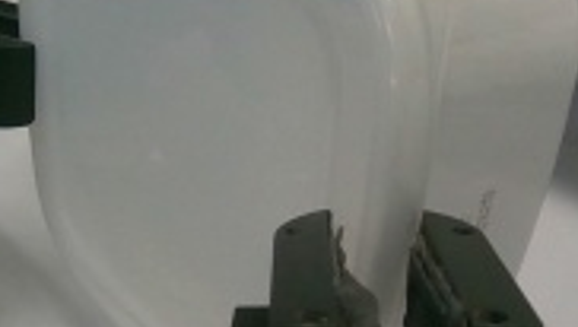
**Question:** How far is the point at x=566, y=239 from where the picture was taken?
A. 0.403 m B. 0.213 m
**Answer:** B. 0.213 m

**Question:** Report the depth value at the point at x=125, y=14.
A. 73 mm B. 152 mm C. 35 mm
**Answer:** B. 152 mm

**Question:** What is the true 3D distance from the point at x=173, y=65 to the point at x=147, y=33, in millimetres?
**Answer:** 11 mm

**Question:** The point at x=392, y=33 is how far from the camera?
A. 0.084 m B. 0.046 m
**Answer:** A. 0.084 m

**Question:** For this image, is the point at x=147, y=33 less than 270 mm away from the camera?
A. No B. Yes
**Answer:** B. Yes

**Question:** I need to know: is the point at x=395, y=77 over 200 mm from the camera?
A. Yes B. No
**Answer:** B. No

